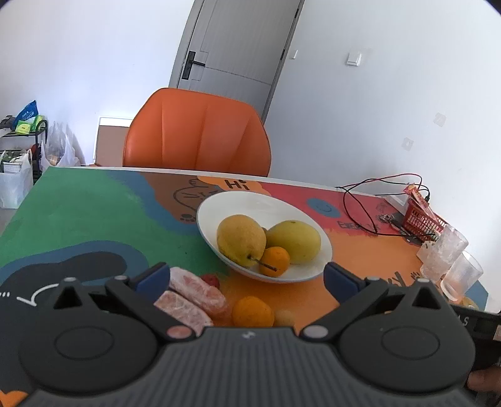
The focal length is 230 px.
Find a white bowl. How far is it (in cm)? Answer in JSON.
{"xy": [268, 211], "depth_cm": 40.8}
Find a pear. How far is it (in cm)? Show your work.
Position in the image: (240, 236)
Endpoints: (219, 224), (262, 253)
Size in pixels = sqrt((262 - 219)**2 + (253 - 224)**2) = 52 px
Actual size ~ 6.2 cm
Depth = focal length * actual size / size in pixels = 230 * 6.2 / 52 = 27.4 cm
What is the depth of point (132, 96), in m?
1.472
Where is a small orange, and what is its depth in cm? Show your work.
Position in the image: (275, 256)
Endpoints: (272, 276), (278, 246)
Size in pixels = sqrt((278 - 272)**2 + (276 - 246)**2) = 31 px
Actual size ~ 3.8 cm
Depth = focal length * actual size / size in pixels = 230 * 3.8 / 31 = 28.2 cm
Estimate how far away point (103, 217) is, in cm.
29.9
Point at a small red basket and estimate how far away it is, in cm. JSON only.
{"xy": [418, 222], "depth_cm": 59.8}
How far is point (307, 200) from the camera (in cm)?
57.0
